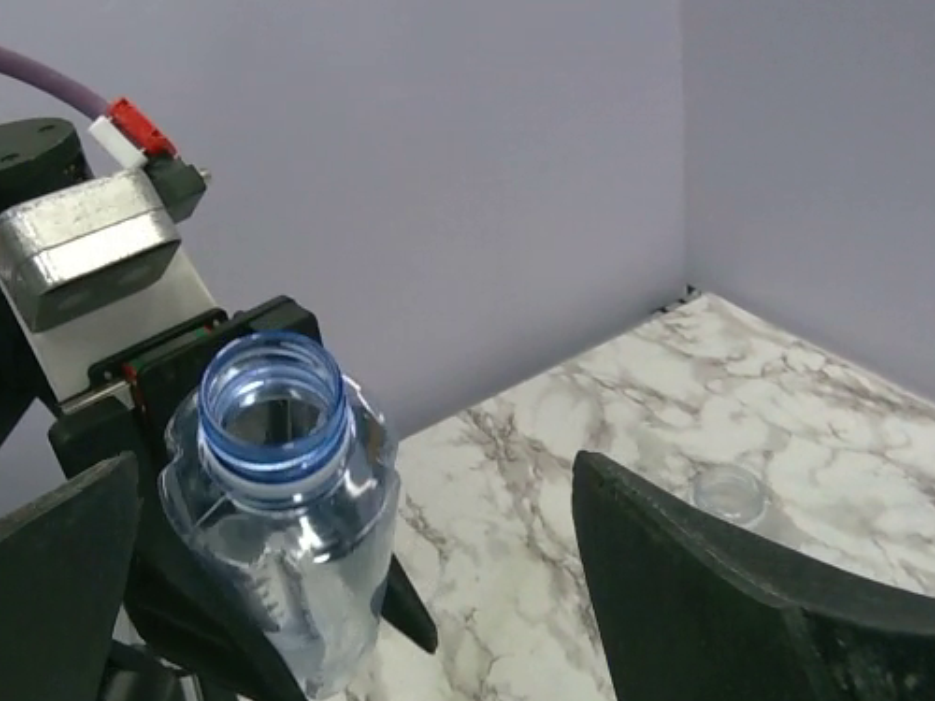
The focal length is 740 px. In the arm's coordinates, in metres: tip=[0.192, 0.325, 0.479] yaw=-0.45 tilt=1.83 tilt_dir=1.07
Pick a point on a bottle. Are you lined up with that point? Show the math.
Bottle: pixel (277, 481)
Spot straight below the gripper: (352, 471)
Gap right in the picture ~ -0.012 m
Gap up in the picture ~ -0.008 m
Picture right, in the arm's axes = (cos(yaw), sin(yaw)) = (cos(-0.45), sin(-0.45)) = (0.900, -0.435)
Picture up, in the arm's axes = (-sin(yaw), cos(yaw)) = (0.435, 0.900)
Move = gap right * picture right + gap up * picture up = -0.012 * (0.900, -0.435) + (-0.008) * (0.435, 0.900) = (-0.014, -0.002) m
Target = tip + move = (0.192, 0.325) + (-0.014, -0.002) = (0.178, 0.323) m
Length of the move = sqrt((-0.014)**2 + (-0.002)**2) = 0.014 m
Lined up (within 0.02 m)? 0.014 < 0.02, so yes
